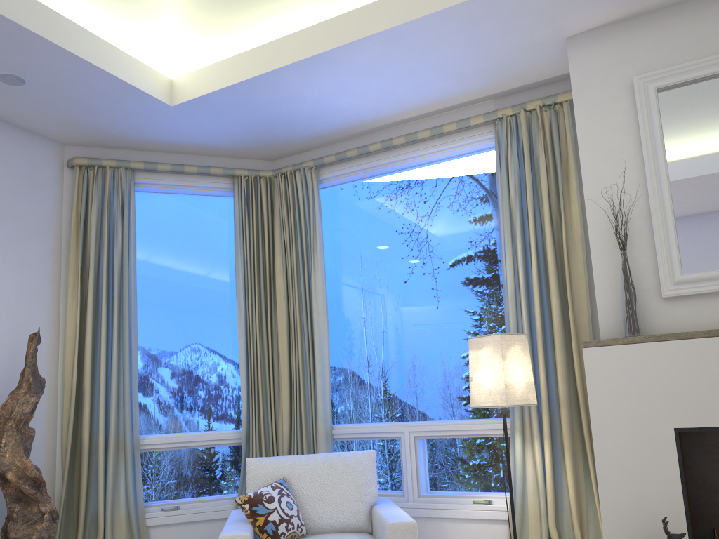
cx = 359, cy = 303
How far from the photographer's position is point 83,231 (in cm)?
348

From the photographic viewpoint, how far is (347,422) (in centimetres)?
360

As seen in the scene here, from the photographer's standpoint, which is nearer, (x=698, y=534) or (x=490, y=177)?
(x=698, y=534)

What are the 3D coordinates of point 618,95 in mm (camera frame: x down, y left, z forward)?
(-886, -1103, 2650)

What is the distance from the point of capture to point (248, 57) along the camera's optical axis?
118 inches

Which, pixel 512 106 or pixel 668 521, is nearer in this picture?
pixel 668 521

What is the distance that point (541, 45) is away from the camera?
2838 millimetres

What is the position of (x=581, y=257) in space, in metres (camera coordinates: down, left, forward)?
(-0.21, -1.05, 2.95)

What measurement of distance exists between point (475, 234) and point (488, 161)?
0.40 meters

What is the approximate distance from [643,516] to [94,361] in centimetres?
278

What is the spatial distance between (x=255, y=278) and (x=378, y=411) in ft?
3.57

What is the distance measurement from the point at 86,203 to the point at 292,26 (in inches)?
60.6

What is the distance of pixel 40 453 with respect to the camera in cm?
323

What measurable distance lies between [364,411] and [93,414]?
4.86 ft

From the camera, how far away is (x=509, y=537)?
9.79ft

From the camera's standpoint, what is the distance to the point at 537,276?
3.01 m

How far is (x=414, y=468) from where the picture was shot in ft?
10.8

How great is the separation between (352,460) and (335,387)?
711mm

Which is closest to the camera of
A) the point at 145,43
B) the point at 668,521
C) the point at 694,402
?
the point at 668,521

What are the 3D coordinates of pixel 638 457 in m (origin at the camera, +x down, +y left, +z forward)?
(0.59, -1.06, 2.36)

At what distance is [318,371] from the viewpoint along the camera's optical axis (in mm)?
3559

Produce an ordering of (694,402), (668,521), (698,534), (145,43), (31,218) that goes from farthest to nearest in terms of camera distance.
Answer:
(31,218) > (145,43) > (698,534) > (694,402) > (668,521)
